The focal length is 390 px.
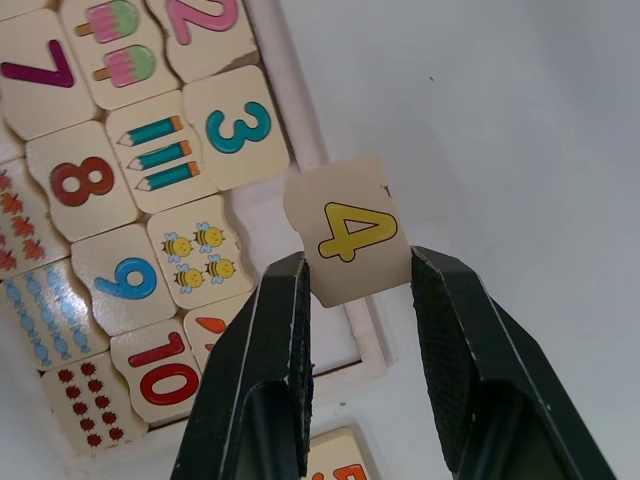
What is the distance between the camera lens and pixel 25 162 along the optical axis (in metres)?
0.127

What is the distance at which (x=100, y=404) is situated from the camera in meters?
0.144

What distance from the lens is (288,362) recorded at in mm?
63

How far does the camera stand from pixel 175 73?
0.125 metres

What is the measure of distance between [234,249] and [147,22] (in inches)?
3.07

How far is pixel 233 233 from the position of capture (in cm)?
13.6

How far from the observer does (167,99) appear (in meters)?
0.127

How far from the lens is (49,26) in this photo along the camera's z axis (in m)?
0.120

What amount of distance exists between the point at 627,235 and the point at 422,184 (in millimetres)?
84

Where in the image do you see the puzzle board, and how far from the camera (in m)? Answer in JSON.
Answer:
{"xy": [289, 139], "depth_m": 0.134}

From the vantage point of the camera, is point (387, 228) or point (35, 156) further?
point (35, 156)

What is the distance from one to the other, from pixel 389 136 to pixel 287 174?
0.038 meters

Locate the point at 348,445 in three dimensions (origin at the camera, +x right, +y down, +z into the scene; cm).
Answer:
(1.3, 8.4, 15.6)

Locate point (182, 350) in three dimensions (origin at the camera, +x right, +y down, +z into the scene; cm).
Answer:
(-4.9, 4.1, 14.1)

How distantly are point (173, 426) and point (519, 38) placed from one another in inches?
7.46

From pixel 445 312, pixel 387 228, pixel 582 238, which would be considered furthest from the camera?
pixel 582 238

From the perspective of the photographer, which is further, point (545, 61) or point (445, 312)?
point (545, 61)

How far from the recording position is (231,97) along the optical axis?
12.7 centimetres
